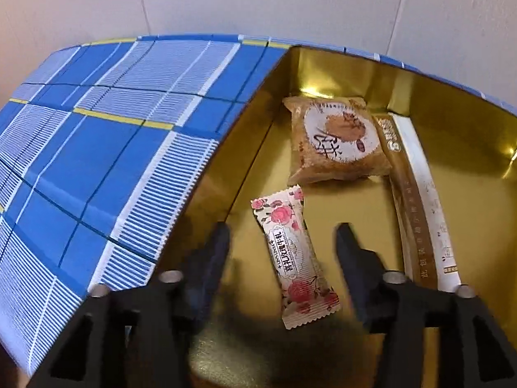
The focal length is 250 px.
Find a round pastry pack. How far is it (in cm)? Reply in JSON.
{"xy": [335, 140], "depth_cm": 16.7}
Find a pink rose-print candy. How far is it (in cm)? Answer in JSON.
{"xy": [293, 256], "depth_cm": 13.0}
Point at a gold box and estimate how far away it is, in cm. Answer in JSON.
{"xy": [489, 202], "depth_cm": 16.7}
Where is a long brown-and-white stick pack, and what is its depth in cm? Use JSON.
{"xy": [419, 198], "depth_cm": 15.6}
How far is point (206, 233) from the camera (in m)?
0.131
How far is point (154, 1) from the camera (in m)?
0.307
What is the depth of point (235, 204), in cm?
16.5
